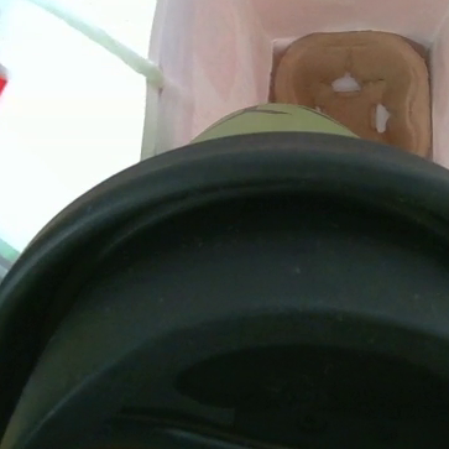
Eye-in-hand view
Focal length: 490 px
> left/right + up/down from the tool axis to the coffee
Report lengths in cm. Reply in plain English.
0.1 centimeters left and 4.4 centimeters up.
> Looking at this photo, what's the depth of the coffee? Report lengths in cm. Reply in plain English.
Around 4.5 centimeters.
